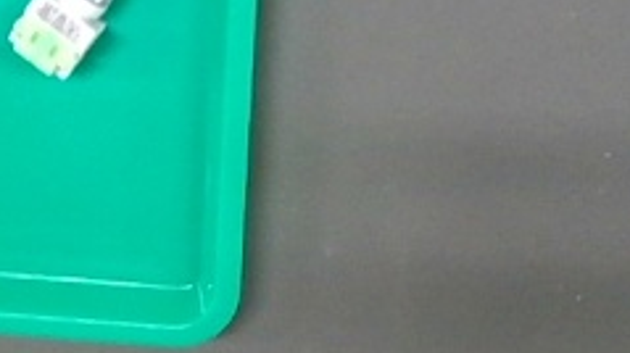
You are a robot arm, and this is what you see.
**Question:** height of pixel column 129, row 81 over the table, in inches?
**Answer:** ~0.0 inches

